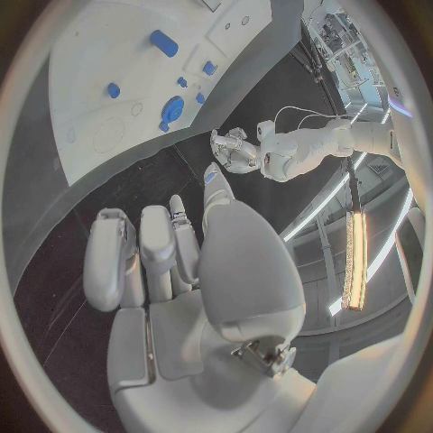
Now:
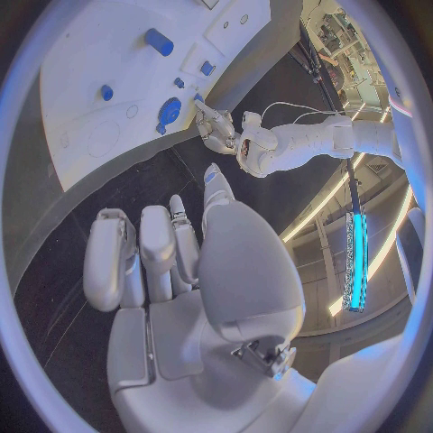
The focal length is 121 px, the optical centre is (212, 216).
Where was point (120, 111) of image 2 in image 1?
[125, 108]
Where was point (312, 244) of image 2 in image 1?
[313, 243]
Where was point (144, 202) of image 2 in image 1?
[146, 199]
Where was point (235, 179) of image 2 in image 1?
[236, 178]
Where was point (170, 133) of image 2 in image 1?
[172, 130]
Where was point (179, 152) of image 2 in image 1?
[180, 150]
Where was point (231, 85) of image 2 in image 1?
[232, 84]
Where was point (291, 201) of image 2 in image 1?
[292, 200]
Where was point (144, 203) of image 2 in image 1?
[146, 200]
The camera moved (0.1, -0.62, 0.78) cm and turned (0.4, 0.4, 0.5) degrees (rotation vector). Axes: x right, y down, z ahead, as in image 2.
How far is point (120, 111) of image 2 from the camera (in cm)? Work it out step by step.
Match in image 1: (125, 108)
Lens distortion: too large to triangulate
Depth ≈ 13.0 cm
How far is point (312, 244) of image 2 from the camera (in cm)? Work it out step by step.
Match in image 1: (313, 243)
Lens distortion: too large to triangulate
Depth ≈ 222.9 cm
